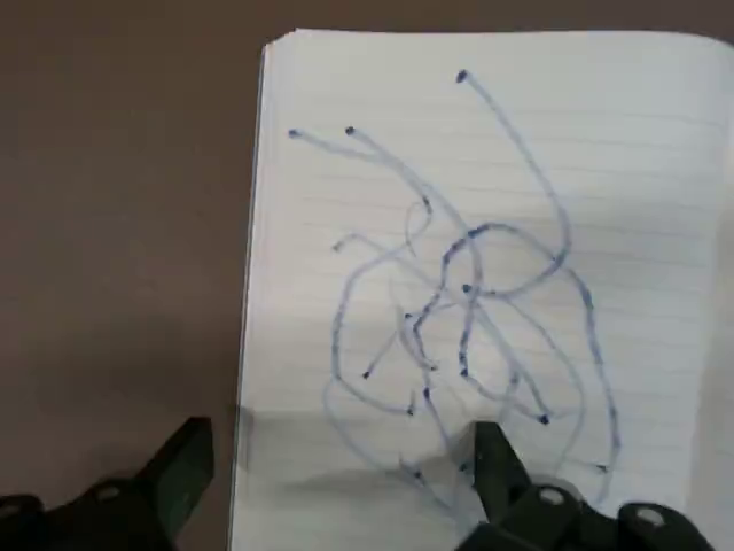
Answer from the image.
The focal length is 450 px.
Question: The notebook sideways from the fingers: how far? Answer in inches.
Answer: right by 1.8

